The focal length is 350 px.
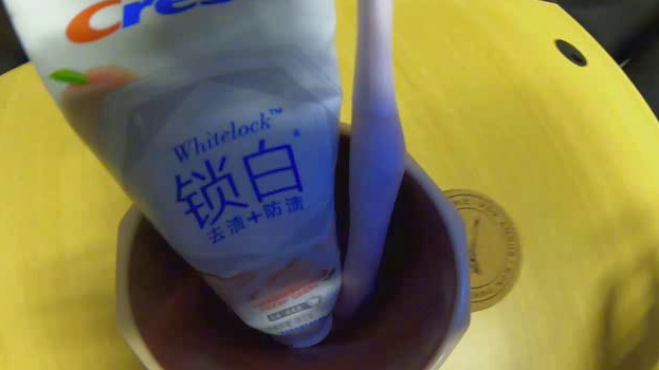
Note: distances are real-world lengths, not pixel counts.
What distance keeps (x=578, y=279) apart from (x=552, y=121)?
0.163 m

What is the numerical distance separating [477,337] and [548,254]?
0.299 feet

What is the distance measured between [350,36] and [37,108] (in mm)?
279

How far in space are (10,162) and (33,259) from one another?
0.100 meters

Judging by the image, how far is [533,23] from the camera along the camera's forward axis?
341 mm

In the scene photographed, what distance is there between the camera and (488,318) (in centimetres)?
18.4

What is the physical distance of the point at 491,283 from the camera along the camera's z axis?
193mm

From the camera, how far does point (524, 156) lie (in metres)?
0.240

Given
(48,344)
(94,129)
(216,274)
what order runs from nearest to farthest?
(94,129) < (216,274) < (48,344)

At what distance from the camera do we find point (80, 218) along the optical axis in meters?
0.177

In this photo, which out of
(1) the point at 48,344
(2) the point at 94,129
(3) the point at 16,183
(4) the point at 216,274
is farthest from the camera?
(3) the point at 16,183

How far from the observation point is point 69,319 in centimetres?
14.7

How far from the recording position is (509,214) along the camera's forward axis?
0.216m

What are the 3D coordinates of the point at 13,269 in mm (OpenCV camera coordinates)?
(-217, 63, 150)

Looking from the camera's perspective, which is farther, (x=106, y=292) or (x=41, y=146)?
(x=41, y=146)

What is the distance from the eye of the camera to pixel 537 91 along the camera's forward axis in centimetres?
27.9

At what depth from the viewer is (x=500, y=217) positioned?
214 mm

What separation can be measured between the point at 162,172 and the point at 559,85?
1.283 ft

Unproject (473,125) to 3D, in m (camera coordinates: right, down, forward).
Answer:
(0.112, -0.053, 0.244)

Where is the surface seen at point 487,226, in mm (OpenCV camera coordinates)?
(106, 30, 209)

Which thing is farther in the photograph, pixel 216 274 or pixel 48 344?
pixel 48 344

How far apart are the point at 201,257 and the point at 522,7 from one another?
1.676 feet

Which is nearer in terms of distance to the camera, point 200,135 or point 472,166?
point 200,135
